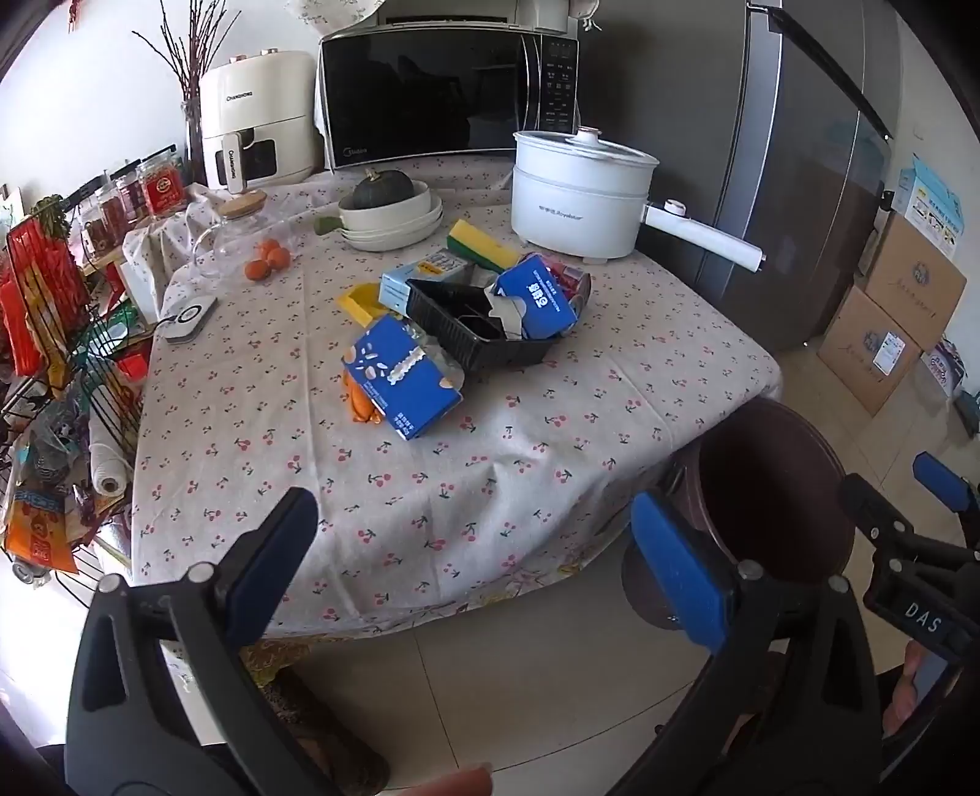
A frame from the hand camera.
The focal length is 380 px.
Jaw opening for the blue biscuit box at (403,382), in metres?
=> 0.058 metres
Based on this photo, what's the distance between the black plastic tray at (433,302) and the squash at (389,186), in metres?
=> 0.329 metres
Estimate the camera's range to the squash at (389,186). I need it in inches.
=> 20.1 inches
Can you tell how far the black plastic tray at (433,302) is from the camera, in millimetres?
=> 303 millimetres
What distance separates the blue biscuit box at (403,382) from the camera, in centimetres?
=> 29.6 centimetres
